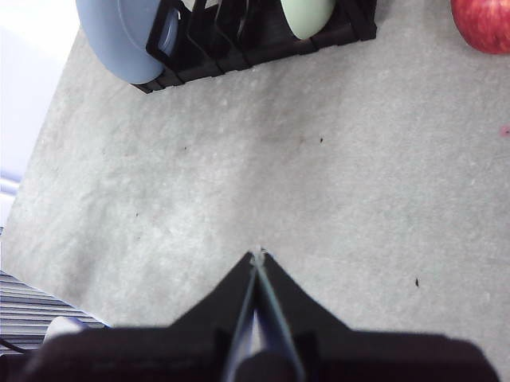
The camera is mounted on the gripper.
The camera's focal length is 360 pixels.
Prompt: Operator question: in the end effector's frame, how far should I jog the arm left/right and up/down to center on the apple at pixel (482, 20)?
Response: To center the apple at pixel (482, 20) on the tool axis, the gripper moves 160 mm to the right and 93 mm up.

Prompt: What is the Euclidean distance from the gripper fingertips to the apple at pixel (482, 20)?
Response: About 251 mm.

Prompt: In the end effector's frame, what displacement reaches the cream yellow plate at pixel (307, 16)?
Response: Estimate: 42 mm to the right, 101 mm up and 246 mm forward.

